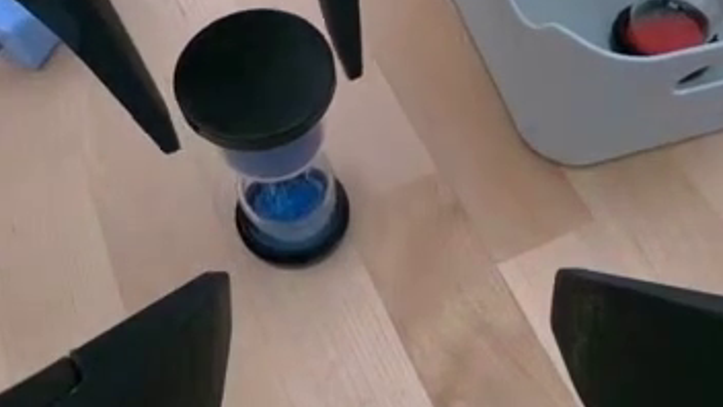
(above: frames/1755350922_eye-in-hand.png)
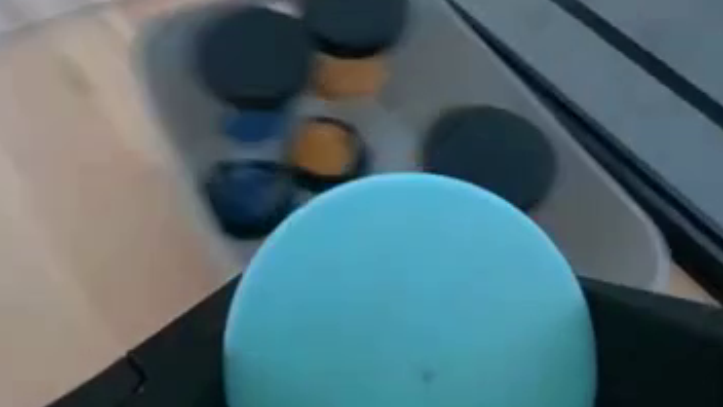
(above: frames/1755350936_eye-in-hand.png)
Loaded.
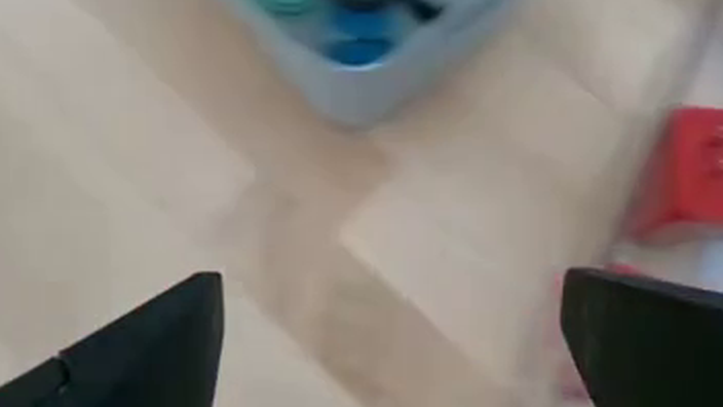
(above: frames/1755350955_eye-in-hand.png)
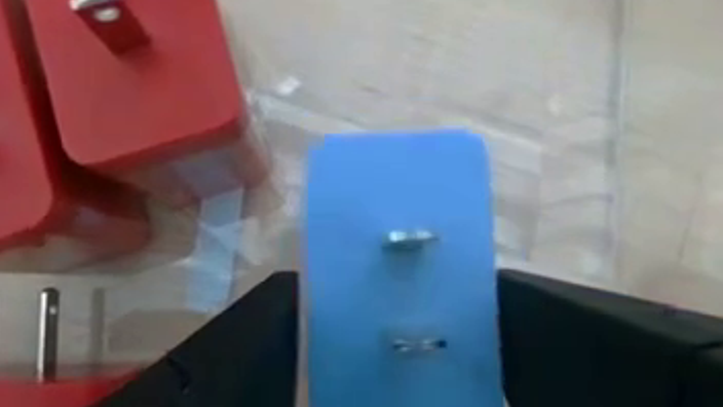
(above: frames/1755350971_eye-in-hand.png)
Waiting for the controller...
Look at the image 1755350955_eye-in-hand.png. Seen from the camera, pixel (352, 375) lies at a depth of 11.8 inches.
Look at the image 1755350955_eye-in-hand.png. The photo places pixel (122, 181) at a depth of 12.7 inches.
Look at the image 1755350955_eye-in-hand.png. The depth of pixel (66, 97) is 13.1 inches.
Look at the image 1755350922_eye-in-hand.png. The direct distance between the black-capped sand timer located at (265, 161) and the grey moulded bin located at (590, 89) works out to 4.7 inches.
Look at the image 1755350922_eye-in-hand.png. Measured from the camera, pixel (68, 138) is 11.6 inches away.
